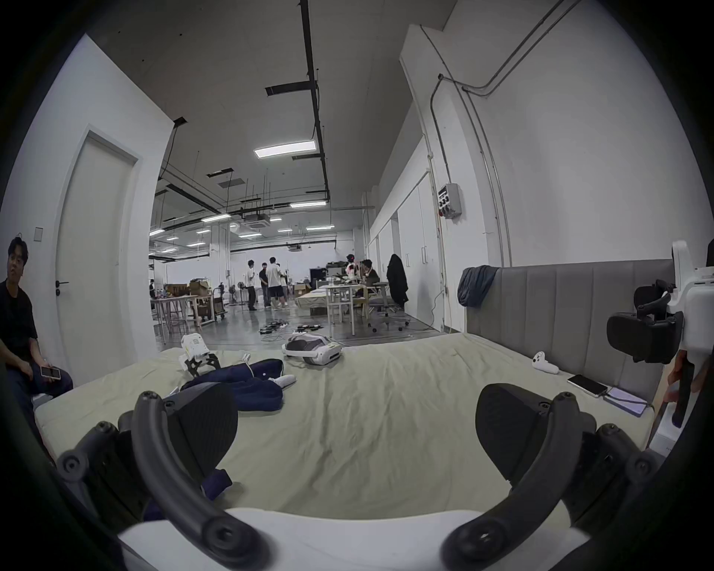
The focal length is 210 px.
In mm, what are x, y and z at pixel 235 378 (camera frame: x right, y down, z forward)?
(-414, 314, 603)

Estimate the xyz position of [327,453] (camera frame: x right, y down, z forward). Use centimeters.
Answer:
(-6.5, 36.0, 35.9)

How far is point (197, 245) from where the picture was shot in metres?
5.915

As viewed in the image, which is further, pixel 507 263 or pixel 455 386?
pixel 507 263

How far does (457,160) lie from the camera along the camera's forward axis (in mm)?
1988

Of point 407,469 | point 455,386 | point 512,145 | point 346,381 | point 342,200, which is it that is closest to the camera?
point 407,469

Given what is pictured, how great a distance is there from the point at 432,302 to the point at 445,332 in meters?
0.573

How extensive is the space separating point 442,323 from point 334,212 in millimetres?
4948

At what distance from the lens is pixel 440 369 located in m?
0.737

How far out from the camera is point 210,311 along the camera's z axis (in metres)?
4.707

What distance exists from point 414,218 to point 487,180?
75.78 inches

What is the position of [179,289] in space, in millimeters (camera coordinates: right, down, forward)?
(-4330, 75, 3961)

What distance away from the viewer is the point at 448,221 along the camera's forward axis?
2.443 m

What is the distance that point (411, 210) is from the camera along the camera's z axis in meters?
3.703

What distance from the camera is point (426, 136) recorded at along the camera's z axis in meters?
2.574

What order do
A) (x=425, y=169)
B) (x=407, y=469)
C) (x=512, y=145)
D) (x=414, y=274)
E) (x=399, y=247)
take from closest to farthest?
(x=407, y=469) → (x=512, y=145) → (x=425, y=169) → (x=414, y=274) → (x=399, y=247)

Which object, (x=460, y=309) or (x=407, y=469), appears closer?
(x=407, y=469)

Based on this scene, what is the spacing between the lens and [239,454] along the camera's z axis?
0.321m

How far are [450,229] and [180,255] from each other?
8.268 meters

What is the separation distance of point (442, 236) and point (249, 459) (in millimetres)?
2921

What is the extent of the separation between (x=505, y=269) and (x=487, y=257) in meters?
1.125

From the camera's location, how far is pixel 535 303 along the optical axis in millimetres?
645
